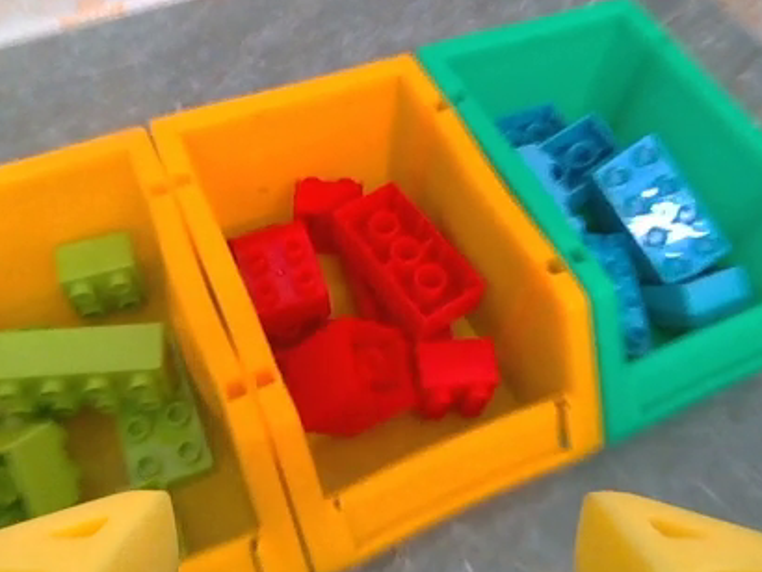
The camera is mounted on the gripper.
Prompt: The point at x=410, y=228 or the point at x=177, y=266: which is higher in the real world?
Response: the point at x=177, y=266

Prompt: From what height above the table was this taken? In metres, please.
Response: 0.30m

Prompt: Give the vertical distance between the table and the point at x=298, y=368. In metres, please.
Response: 0.03m

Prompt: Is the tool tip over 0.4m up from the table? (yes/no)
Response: no

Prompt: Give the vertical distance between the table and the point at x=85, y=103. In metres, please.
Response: 0.00m

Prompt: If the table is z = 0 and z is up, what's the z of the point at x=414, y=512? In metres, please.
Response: 0.04m

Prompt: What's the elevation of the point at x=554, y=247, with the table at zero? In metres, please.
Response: 0.08m

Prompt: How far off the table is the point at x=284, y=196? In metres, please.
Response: 0.02m

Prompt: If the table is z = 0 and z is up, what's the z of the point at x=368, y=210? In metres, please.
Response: 0.05m

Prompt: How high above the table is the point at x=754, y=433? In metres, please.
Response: 0.00m

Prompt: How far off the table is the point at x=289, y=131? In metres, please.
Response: 0.06m

